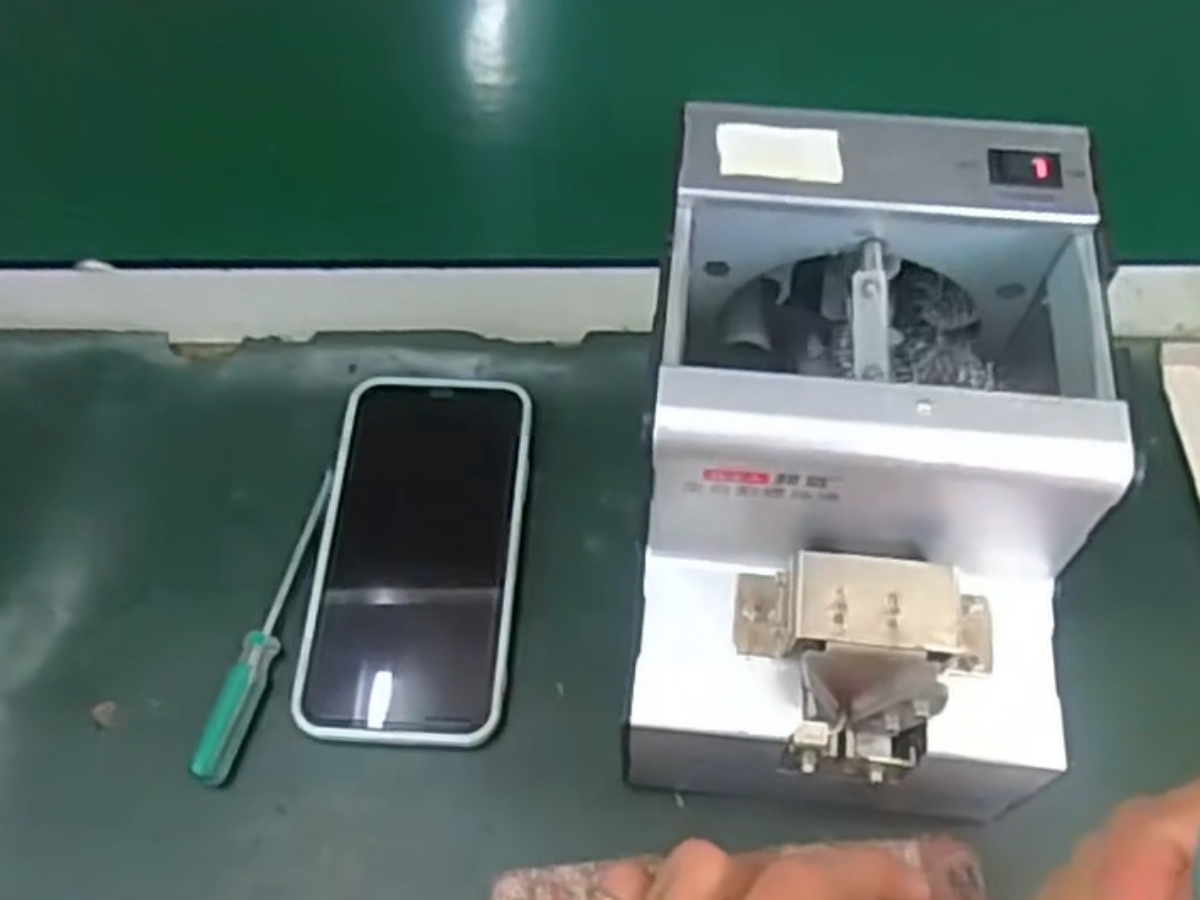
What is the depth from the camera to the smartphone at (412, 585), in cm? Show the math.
Edges: (434, 379), (396, 746)
Physical size parallel to the image plane ~ 14.0 cm
Apparent size = sqrt((434 - 396)**2 + (746 - 379)**2) = 369 px
Focal length ~ 1110 px
Depth = focal length * physical size / apparent size = 1110 * 14.0 / 369 = 42.1 cm
